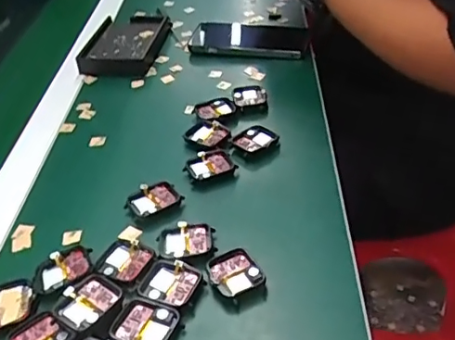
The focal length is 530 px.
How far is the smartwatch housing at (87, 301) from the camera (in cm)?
39.0
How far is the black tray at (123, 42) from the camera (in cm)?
73.9
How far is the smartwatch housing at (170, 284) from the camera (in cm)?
41.0
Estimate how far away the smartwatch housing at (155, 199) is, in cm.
48.6
